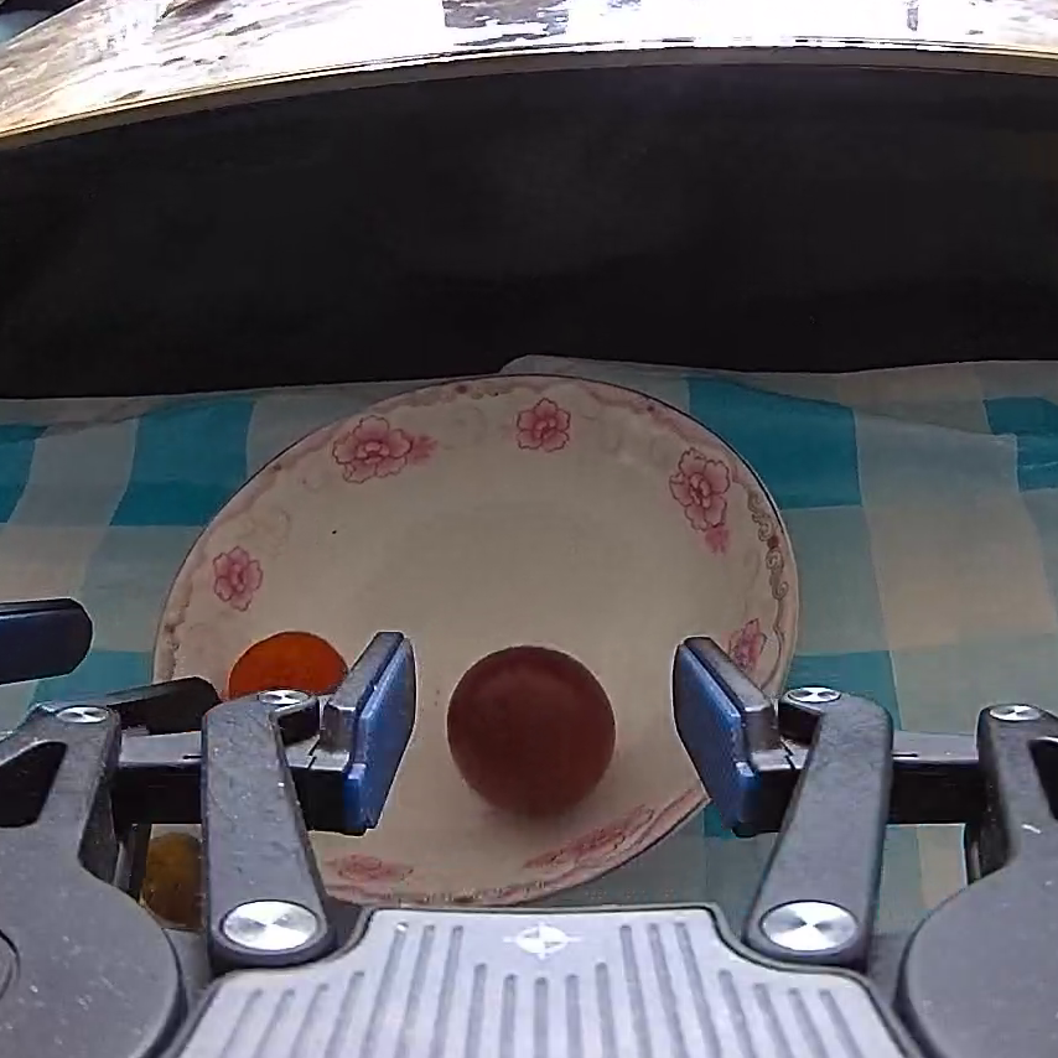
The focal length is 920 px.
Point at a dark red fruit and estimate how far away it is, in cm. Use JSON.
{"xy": [532, 732], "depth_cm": 20.5}
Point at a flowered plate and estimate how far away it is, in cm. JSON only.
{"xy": [742, 553], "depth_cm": 25.0}
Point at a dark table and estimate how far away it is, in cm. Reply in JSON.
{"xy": [544, 206], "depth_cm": 29.5}
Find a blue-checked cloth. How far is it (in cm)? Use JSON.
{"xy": [1040, 553], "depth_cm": 25.8}
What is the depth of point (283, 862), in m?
0.065
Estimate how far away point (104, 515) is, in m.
0.334
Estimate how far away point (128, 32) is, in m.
0.397
